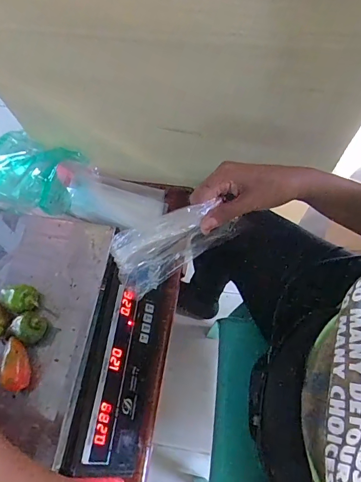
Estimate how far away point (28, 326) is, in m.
0.493
